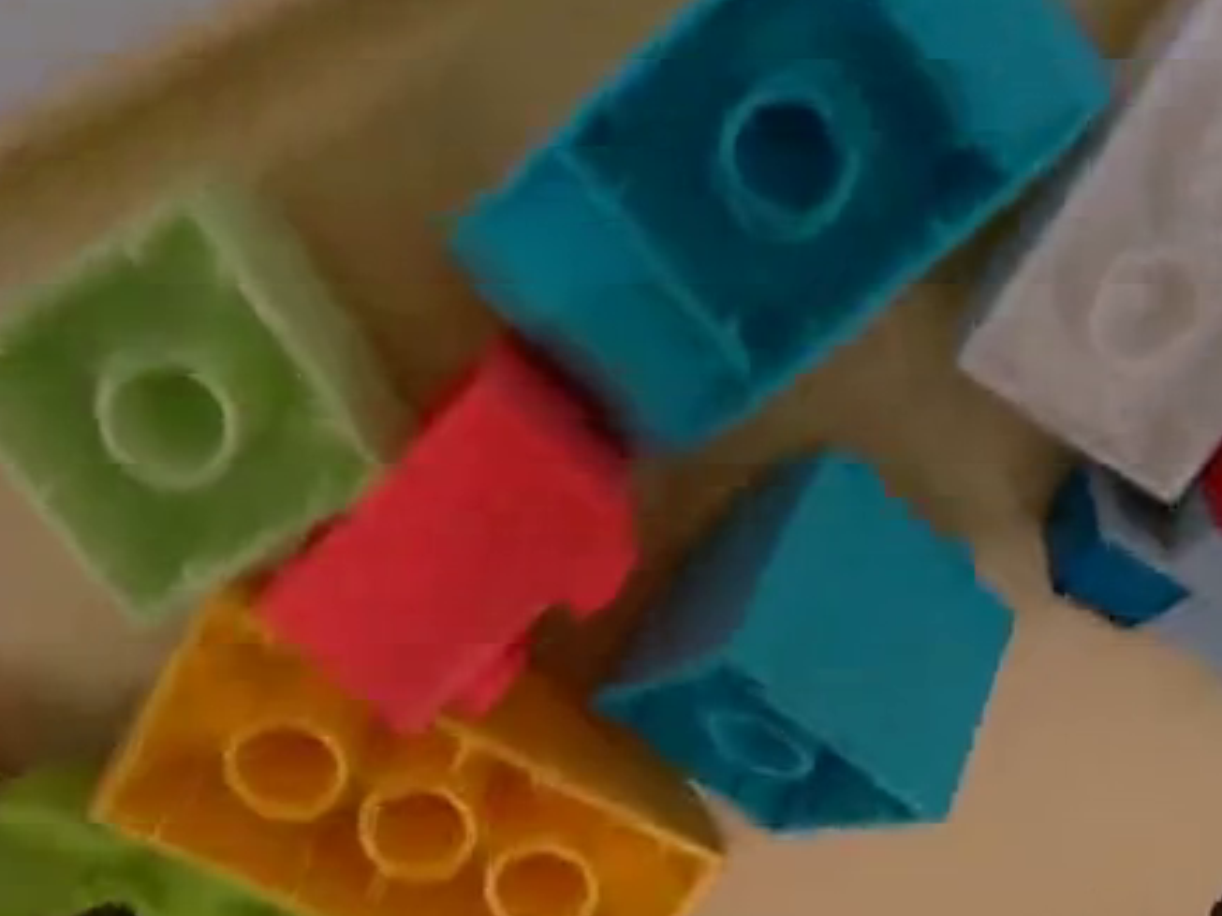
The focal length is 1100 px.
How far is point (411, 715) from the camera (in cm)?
10.9
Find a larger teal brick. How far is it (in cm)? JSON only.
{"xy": [782, 153], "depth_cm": 10.4}
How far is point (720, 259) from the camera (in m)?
0.106
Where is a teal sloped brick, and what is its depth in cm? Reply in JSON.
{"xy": [816, 644], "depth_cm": 11.4}
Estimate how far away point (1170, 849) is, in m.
0.160
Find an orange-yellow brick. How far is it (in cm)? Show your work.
Location: (419, 841)
Edge pixels: (159, 684), (688, 905)
Apparent span = sqrt((688 - 159)**2 + (905 - 684)**2) = 573 px
True span ~ 6.4 cm
Distance from the camera = focal length * true span / apparent span = 1100 * 6.4 / 573 = 12.3 cm
